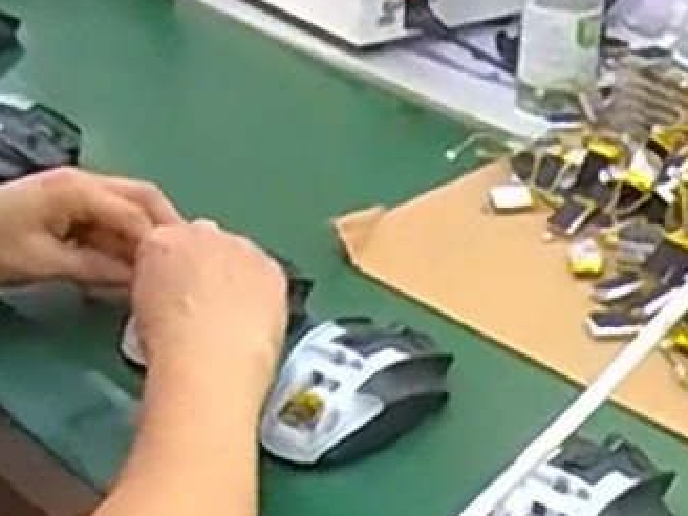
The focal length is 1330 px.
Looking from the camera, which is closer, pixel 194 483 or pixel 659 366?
pixel 194 483

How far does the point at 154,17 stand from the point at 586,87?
1.625 feet

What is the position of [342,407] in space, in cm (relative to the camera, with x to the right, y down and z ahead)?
(0.0, 7.4, 66.5)

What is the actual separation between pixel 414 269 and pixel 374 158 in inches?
11.79

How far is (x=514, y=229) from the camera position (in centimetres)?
86.7

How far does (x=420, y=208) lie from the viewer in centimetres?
89.7

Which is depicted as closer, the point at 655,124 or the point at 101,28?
the point at 655,124

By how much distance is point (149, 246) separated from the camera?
0.649m

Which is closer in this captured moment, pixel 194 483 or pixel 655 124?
pixel 194 483

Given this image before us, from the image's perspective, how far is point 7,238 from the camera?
75.0cm

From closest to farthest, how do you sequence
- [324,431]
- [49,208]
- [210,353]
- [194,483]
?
[194,483] < [210,353] < [324,431] < [49,208]

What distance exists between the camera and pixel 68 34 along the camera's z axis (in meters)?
1.299

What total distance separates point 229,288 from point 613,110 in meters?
0.432

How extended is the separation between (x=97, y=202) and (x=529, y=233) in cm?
27.9

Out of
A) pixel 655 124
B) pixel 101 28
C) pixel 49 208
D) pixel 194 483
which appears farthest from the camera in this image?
pixel 101 28

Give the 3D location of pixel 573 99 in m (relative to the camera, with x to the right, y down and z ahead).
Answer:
(0.178, -0.123, 1.015)

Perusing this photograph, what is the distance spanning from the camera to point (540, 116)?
3.343ft

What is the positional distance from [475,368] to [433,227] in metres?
0.125

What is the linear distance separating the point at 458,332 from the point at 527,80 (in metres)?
0.282

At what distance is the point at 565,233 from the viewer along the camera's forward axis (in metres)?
0.853

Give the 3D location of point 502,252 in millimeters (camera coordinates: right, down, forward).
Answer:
(101, -3, 846)

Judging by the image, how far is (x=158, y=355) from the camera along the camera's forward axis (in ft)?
2.036

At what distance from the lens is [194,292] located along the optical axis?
638 mm
